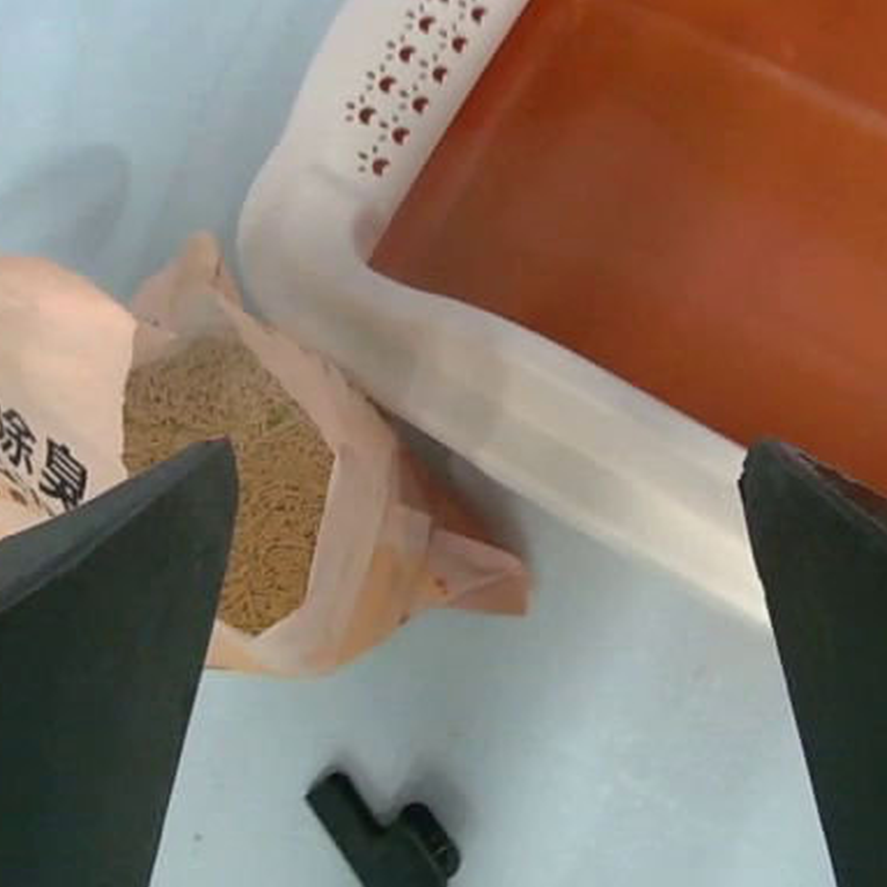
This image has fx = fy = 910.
> how far is the bag @ (8, 355) in front of gripper along the direction its pointing
[cm] Answer in JSON.
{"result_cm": 5.7}
> left/right distance from the fingertips to the bag @ (8, 355)
[cm] Answer in JSON. Count right as positive.
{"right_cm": -11.7}
